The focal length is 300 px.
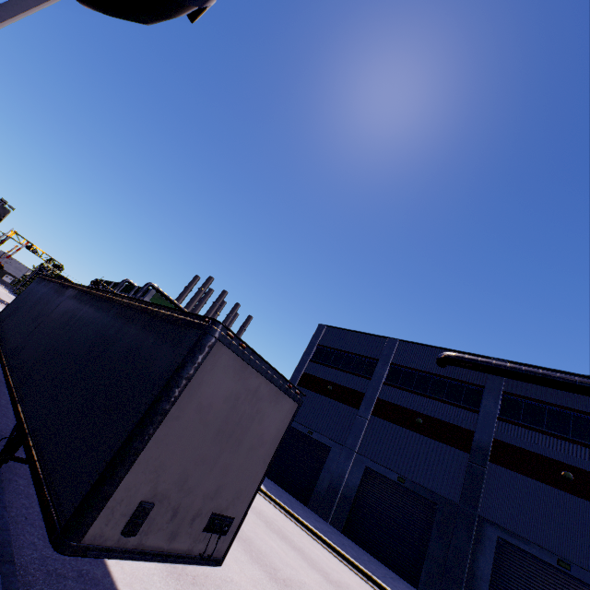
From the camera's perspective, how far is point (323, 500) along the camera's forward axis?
69.7ft

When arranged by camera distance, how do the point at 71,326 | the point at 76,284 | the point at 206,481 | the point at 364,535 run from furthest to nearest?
1. the point at 364,535
2. the point at 76,284
3. the point at 71,326
4. the point at 206,481

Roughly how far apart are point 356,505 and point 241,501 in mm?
20081

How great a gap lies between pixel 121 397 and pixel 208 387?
48.7 inches

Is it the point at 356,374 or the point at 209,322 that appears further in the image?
the point at 356,374

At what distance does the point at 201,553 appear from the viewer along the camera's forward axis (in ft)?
13.8

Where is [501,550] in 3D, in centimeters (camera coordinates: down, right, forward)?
(1381, 1112, 1592)

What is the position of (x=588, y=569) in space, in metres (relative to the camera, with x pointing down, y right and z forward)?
(12.84, 13.75, 13.81)

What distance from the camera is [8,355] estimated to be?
27.1 ft

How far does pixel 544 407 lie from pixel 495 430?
3273 millimetres

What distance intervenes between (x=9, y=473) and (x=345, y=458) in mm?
20725

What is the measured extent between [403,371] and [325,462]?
9559 mm

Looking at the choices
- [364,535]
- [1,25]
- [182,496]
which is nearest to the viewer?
[182,496]

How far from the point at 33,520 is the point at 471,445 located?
22.0 m

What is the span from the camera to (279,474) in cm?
2456

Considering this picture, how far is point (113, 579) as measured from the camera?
4.98m

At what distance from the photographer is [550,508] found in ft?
51.7

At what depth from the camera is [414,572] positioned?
1702 centimetres

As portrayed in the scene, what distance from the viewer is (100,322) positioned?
20.8 feet

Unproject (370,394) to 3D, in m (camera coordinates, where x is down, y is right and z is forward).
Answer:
(8.21, 6.22, 24.44)

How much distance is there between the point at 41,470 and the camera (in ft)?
13.0

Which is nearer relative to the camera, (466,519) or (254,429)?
(254,429)

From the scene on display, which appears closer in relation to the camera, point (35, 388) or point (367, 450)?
point (35, 388)
